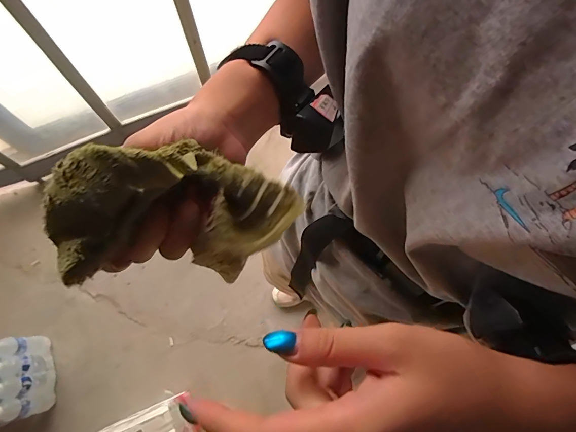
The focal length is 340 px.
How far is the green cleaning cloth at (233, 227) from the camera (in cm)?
18.1
